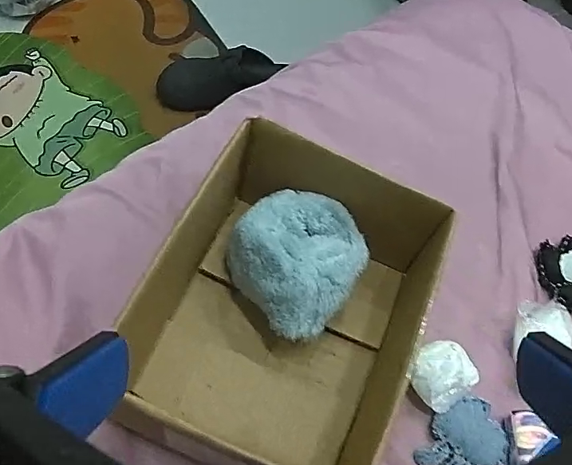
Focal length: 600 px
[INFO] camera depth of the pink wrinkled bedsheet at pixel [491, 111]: 567 mm
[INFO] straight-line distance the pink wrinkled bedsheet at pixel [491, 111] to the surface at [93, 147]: 706 mm
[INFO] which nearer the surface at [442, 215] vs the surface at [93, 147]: the surface at [442, 215]
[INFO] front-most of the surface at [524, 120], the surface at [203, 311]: the surface at [203, 311]
